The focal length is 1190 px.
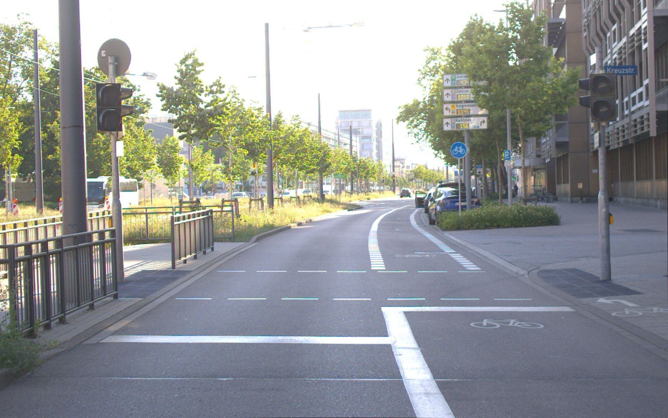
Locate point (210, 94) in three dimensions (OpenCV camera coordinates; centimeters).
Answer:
(-353, -318, 3457)

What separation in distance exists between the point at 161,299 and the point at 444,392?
7655 mm

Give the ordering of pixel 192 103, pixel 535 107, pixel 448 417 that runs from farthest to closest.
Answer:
pixel 535 107
pixel 192 103
pixel 448 417

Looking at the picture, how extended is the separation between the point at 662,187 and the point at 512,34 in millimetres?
18530

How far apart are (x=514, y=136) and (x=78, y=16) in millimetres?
39779

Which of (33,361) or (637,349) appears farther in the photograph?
(637,349)

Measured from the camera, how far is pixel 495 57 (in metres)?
44.7

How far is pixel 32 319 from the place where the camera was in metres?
11.6

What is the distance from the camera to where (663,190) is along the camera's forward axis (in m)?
58.4

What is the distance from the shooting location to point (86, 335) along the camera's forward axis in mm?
11981

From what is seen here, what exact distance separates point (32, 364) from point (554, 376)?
4138 mm

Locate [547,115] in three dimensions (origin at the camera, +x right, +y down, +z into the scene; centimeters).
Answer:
(814, -335, 4507)

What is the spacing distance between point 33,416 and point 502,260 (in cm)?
1694

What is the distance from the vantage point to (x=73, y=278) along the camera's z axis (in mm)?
13151

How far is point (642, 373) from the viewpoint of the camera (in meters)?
9.73

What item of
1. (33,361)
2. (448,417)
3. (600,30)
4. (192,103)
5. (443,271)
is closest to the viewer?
(448,417)

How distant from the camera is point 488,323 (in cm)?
1304

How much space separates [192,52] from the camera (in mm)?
34348

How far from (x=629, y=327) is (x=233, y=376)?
5138mm

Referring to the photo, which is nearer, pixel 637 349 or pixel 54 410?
pixel 54 410

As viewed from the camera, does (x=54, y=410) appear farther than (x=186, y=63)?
No

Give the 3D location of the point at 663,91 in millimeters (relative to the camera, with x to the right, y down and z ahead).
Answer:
(14067, -4738, 50458)

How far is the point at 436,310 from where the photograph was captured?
47.3 feet
